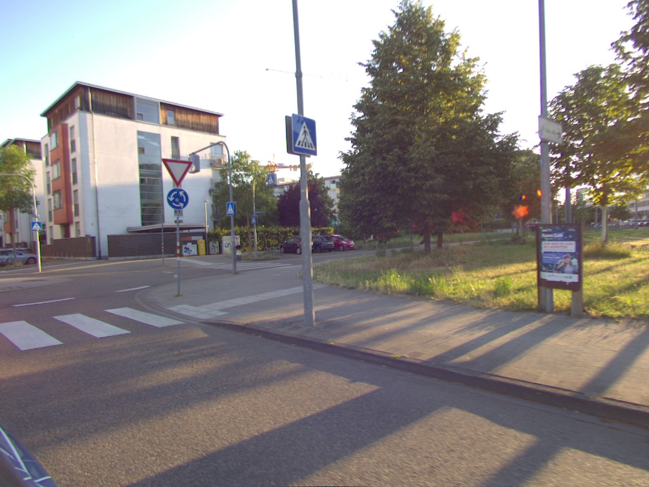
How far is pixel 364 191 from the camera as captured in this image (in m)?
15.9

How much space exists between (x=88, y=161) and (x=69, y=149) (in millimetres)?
3413

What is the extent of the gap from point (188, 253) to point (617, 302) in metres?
31.3

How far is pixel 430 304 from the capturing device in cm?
799

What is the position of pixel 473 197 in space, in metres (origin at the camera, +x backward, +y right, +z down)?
(-15.68, 5.84, -1.75)

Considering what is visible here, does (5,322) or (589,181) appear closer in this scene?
(5,322)

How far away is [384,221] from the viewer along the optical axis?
56.7ft

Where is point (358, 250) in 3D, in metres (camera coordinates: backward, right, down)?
(-38.99, 3.29, 0.63)

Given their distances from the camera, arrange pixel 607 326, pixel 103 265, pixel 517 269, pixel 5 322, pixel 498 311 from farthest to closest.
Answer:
1. pixel 103 265
2. pixel 517 269
3. pixel 5 322
4. pixel 498 311
5. pixel 607 326

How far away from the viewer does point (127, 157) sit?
37843mm

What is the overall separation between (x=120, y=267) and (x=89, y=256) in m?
9.34

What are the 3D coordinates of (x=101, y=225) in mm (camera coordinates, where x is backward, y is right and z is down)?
(-36221, -19742, -1507)

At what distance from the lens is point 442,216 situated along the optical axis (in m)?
16.6

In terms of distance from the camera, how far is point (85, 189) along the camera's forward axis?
116 feet

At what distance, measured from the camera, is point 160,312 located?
393 inches

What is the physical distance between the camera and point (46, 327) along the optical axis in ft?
25.8

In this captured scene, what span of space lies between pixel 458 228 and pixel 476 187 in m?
1.63

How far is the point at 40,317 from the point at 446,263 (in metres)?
13.1

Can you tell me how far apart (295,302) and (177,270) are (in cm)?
1832

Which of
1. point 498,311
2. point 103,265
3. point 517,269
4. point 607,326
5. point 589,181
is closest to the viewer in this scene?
point 607,326

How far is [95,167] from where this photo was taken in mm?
35799

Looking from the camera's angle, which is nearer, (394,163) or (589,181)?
(394,163)
